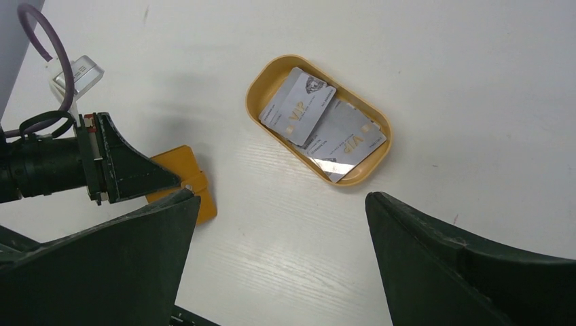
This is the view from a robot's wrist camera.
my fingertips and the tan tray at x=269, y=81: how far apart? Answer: About 28.1 cm
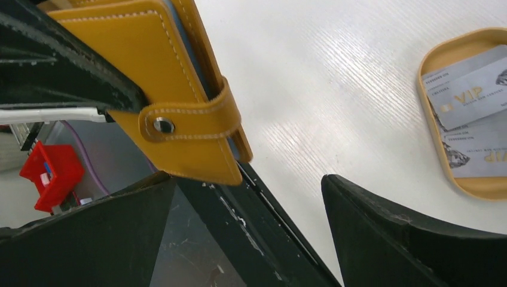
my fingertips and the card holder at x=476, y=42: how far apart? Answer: About 33.7 cm
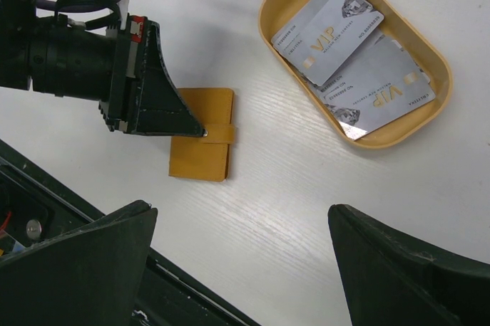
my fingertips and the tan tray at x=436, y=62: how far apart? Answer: About 22.5 cm
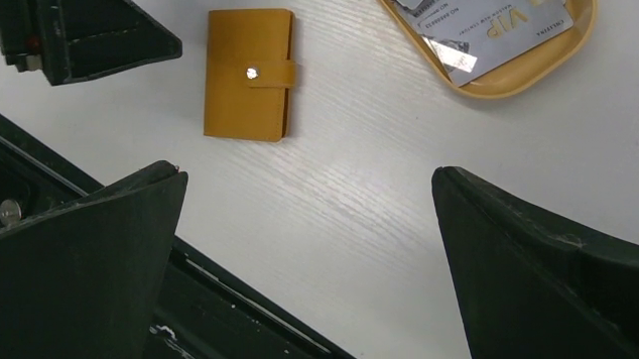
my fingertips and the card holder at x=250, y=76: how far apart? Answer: About 20.2 cm
